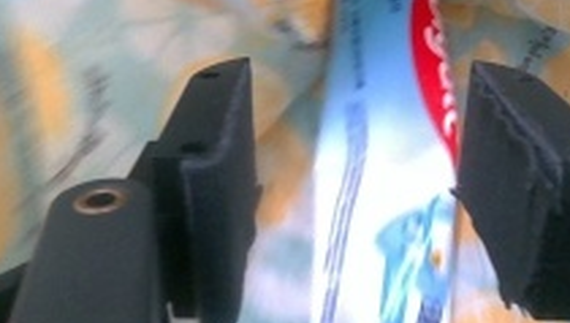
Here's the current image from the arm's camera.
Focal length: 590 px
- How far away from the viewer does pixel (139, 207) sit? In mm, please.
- roughly 76 millimetres
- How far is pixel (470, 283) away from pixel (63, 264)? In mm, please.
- roughly 157 millimetres
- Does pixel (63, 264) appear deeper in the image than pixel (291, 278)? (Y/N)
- N
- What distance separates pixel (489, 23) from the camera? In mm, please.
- roughly 205 millimetres
